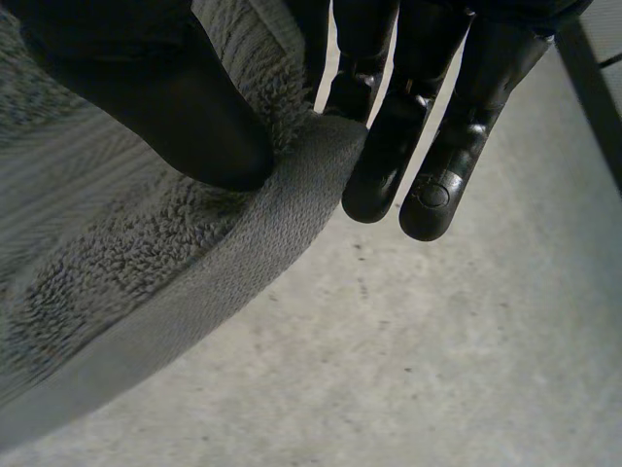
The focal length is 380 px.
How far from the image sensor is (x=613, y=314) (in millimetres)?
1317

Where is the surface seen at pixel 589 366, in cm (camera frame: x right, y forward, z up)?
(88.2, 118.7, -42.5)

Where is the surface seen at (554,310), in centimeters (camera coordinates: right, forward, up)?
(73.2, 112.5, -23.8)

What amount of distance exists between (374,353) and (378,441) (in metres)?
0.162

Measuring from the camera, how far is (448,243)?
921 millimetres

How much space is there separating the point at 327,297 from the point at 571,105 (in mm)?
1295

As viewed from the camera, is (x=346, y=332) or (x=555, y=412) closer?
(x=346, y=332)

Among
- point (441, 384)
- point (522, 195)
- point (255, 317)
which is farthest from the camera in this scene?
point (522, 195)

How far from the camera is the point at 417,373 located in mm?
804

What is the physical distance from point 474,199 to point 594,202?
70.6 cm

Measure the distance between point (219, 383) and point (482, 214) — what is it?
784mm

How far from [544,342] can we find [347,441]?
720 mm

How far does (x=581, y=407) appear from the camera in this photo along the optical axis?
1.134m

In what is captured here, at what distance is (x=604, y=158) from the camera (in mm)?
1461

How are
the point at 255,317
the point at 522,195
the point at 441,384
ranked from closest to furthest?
the point at 255,317
the point at 441,384
the point at 522,195

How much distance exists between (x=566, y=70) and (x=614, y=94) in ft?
0.596

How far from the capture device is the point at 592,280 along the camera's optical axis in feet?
4.170

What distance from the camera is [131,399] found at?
0.510m

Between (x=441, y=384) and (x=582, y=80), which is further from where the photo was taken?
(x=582, y=80)

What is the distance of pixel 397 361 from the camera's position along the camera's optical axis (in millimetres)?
779

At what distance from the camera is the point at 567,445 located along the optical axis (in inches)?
42.11

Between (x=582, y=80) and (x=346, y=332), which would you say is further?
(x=582, y=80)

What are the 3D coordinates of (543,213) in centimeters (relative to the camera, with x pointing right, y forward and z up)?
(73.3, 118.0, 5.2)
